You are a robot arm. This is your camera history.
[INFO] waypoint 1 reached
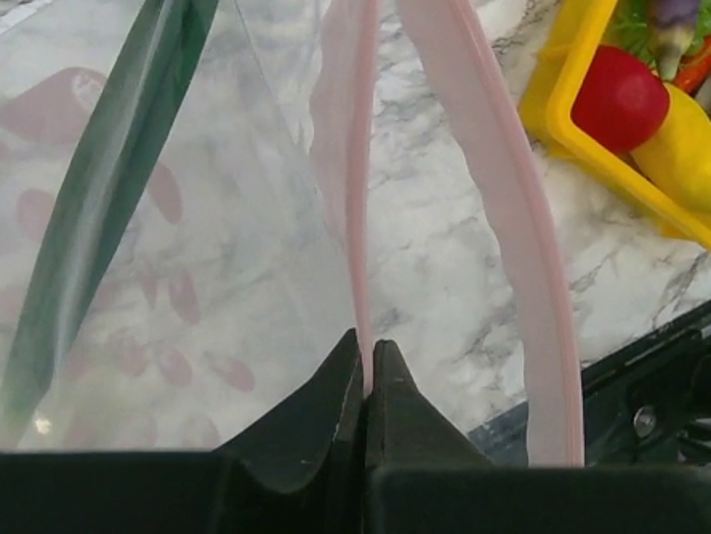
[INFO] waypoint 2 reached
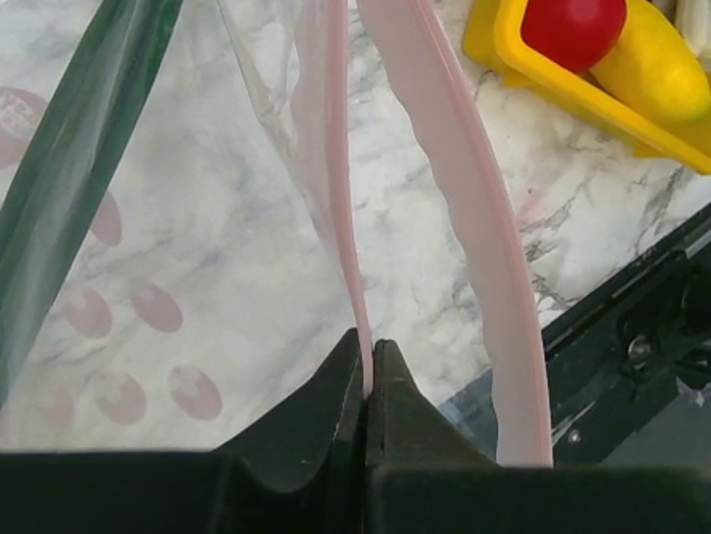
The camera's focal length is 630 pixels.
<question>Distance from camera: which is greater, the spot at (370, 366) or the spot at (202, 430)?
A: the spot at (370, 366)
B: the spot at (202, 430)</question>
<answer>B</answer>
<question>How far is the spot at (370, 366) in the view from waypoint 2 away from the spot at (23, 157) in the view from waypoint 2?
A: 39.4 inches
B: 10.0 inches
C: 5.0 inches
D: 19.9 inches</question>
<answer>B</answer>
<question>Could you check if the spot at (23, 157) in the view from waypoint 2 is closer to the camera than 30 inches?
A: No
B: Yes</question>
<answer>B</answer>
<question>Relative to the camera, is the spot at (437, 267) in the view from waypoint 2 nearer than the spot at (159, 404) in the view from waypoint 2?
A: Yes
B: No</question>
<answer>B</answer>
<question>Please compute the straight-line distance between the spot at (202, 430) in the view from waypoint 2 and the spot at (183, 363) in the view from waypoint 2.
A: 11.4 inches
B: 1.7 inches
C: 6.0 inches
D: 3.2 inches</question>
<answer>B</answer>
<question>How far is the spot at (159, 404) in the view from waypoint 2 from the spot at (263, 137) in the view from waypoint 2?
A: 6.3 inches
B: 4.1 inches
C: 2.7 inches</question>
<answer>A</answer>
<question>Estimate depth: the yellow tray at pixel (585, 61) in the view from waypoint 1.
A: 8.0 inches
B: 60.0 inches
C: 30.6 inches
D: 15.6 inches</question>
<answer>D</answer>
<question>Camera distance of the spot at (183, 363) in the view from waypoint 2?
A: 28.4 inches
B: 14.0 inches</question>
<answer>B</answer>
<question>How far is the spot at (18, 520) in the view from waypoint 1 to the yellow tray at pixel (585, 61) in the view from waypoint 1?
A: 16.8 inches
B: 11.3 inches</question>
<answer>A</answer>
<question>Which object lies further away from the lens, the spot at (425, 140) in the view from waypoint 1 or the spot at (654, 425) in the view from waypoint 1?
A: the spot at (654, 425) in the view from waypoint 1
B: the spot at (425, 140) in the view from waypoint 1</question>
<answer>A</answer>
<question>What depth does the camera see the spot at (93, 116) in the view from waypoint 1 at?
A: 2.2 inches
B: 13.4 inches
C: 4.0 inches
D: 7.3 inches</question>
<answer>B</answer>
